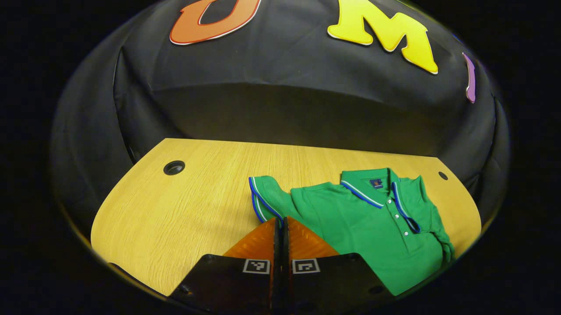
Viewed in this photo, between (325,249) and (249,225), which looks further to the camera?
(249,225)

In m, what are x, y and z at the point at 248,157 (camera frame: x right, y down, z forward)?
(-0.070, -0.005, 0.324)

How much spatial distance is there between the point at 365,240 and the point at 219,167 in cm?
32.2

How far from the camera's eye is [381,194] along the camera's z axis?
213mm

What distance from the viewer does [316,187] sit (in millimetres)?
241

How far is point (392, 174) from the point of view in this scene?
0.244m

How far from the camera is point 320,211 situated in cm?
19.7

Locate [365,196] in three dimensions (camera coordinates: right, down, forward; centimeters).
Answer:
(16.0, 7.7, 21.4)

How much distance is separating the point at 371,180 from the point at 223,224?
0.306 meters

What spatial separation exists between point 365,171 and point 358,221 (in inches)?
6.18

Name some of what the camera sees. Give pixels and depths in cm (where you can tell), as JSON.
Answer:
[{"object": "wooden bench", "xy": [184, 210]}, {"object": "sleeve", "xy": [265, 203]}, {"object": "green knit shirt", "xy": [372, 232], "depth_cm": 15.4}]

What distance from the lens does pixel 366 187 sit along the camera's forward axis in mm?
232

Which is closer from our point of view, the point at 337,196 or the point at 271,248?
the point at 271,248

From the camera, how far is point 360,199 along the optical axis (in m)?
0.215

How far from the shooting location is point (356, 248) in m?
0.136

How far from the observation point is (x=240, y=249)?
7.4 cm

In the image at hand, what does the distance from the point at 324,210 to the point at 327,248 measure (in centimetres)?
13.2

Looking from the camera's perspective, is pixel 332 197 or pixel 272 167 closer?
pixel 332 197
